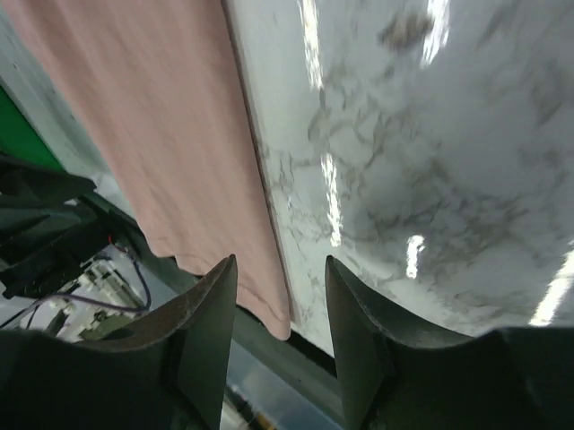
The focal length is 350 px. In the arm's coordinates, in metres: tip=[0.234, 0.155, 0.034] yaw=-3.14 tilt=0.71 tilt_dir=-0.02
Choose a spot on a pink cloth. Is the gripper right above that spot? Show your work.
Pink cloth: at (144, 71)
Spot straight below the gripper: (319, 226)
Offset right in the image ~ -0.113 m
Offset up in the image ~ 0.040 m
Image right, in the arm's axes = (cos(yaw), sin(yaw)) = (cos(-3.14), sin(-3.14)) = (-1.000, -0.002)
Image up, in the arm's axes = (-sin(yaw), cos(yaw)) = (0.002, -1.000)
Move = offset right * image right + offset up * image up = -0.113 * (-1.000, -0.002) + 0.040 * (0.002, -1.000) = (0.113, -0.040) m
Goal = tip + move = (0.234, 0.155) + (0.113, -0.040) = (0.347, 0.115) m
Distance to move = sqrt(0.113**2 + (-0.040)**2) = 0.120 m
Lined up (within 0.02 m)? 0.120 >= 0.02, so no
